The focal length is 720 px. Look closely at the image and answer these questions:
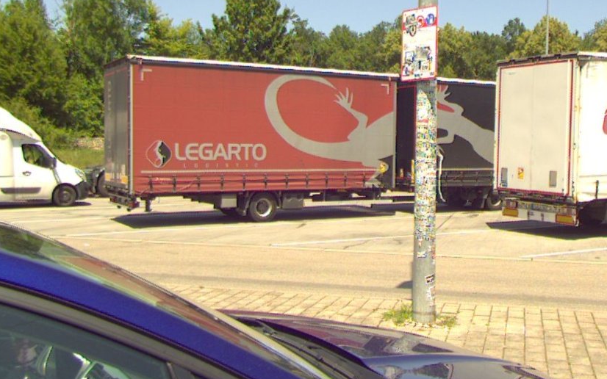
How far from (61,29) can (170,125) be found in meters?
30.7

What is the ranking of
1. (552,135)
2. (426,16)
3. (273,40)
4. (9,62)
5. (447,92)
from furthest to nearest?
(273,40)
(9,62)
(447,92)
(552,135)
(426,16)

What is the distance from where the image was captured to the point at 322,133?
19.9m

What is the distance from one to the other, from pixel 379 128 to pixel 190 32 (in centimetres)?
2776

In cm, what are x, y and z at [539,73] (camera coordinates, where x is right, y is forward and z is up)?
(539, 1627, 253)

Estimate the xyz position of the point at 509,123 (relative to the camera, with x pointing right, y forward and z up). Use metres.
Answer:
(4.96, 17.22, 1.53)

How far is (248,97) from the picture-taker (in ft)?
61.7

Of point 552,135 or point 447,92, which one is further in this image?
point 447,92

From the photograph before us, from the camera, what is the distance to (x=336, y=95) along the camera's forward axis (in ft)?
66.0

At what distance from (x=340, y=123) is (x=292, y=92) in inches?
65.3

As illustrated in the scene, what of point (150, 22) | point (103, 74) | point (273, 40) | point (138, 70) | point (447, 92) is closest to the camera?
point (138, 70)

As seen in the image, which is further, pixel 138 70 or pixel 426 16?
pixel 138 70

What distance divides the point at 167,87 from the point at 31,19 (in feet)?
77.1

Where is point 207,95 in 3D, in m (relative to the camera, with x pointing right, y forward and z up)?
(-2.40, 18.32, 2.29)

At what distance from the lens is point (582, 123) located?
15783 millimetres

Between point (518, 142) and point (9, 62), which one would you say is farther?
point (9, 62)

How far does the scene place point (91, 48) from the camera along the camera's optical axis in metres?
40.8

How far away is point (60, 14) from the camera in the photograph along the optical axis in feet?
159

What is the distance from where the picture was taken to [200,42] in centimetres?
4542

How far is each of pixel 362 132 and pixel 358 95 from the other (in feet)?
3.32

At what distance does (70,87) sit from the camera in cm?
3867

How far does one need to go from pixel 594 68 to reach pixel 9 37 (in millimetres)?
30829

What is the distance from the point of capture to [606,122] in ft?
52.8
